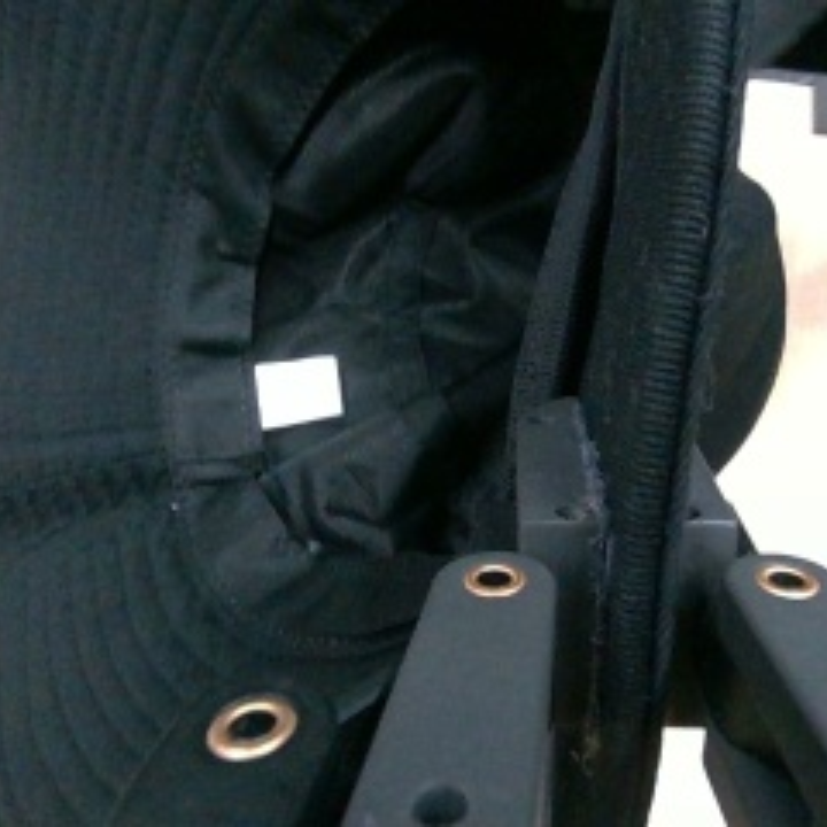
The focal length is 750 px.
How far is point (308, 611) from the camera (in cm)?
21.3
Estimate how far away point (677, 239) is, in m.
0.073
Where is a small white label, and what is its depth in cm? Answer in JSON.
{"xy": [298, 394], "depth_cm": 26.0}
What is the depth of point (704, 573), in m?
0.080
